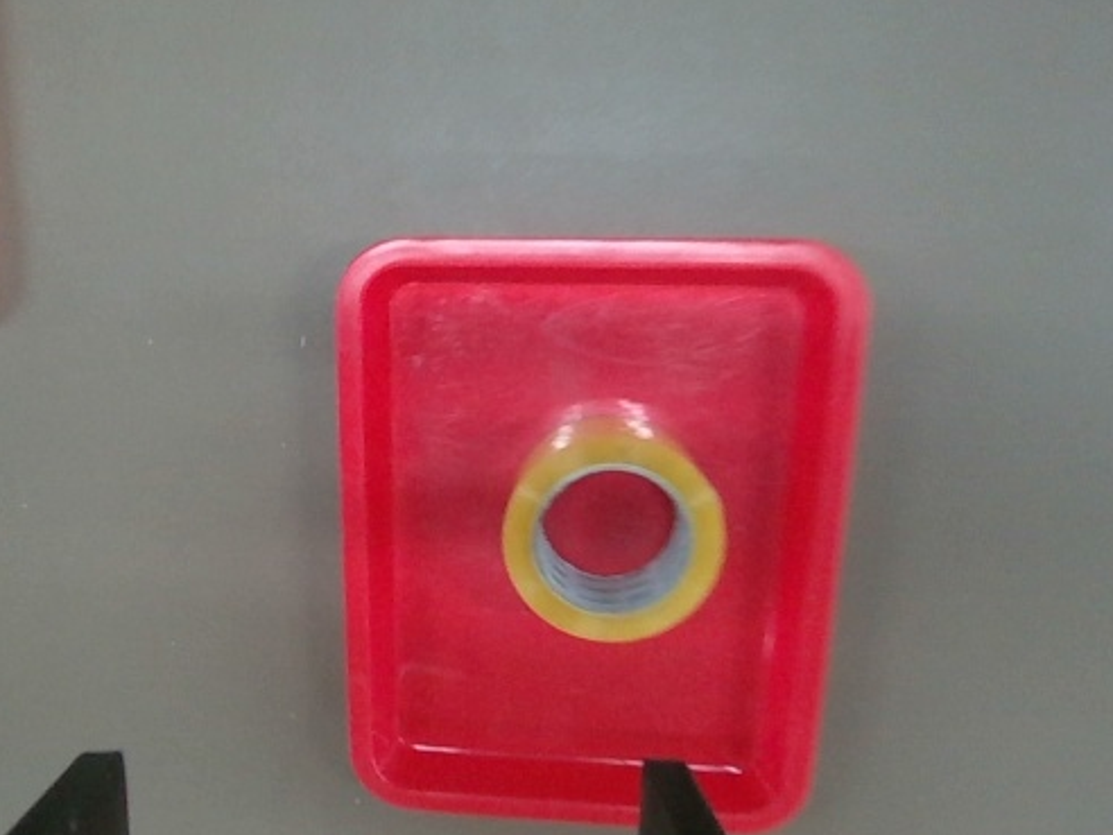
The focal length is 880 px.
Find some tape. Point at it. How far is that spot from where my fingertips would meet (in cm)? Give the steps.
Where the fingertips would meet: at (391, 779), depth: about 16.4 cm
Tape: at (636, 605), depth: about 46.4 cm
Ahead = object depth - fingertip depth = 46.4 - 16.4 = 30.0 cm
Right of the fingertips: about 11.0 cm
Down from the fingertips: about 1.7 cm
Distance = sqrt(ahead^2 + right^2 + down^2) = sqrt(30.0^2 + 11.0^2 + 1.7^2) = 32.0 cm
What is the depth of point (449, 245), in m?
0.437
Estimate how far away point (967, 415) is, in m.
0.457
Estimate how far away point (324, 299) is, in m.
0.484
